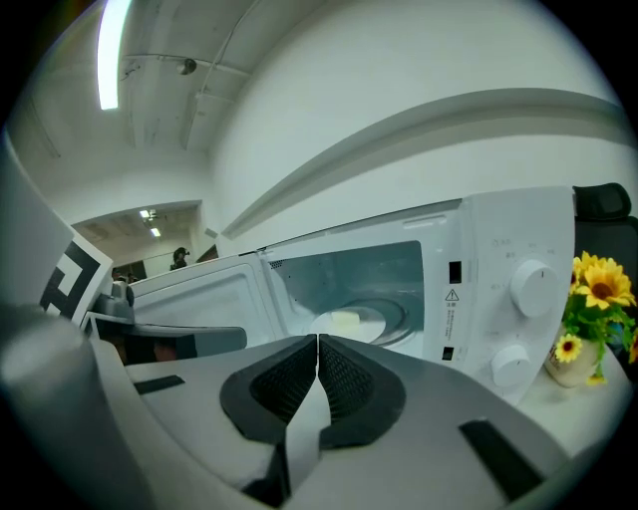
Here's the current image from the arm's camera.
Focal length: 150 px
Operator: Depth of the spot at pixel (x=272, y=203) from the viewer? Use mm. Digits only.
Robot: 1392
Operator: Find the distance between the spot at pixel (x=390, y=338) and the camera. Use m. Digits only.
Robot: 0.24
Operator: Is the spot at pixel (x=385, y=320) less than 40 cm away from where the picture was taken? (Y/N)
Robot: Y
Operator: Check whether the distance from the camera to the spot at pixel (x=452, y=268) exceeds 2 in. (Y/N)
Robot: Y
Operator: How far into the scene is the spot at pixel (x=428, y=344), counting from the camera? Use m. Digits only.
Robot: 0.15
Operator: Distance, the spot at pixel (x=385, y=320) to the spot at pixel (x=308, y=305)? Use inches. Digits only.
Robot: 8
